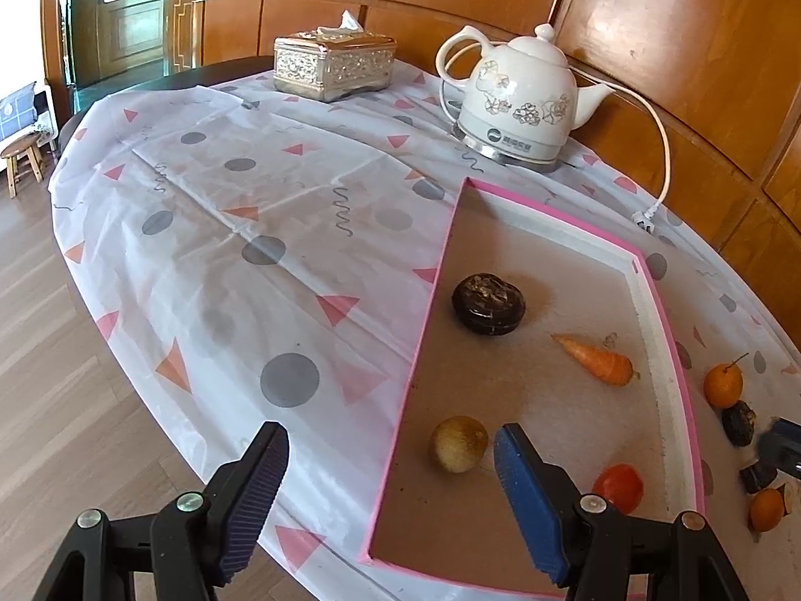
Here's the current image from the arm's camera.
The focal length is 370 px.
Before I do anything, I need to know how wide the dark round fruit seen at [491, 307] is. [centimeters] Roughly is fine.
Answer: 4 cm
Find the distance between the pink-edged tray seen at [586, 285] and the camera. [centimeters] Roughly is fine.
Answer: 28 cm
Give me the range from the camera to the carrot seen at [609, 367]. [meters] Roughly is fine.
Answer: 0.21 m
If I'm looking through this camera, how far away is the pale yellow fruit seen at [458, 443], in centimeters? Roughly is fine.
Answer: 15 cm
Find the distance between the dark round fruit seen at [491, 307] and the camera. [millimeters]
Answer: 212 mm
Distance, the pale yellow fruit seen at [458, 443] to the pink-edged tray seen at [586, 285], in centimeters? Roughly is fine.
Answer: 21 cm
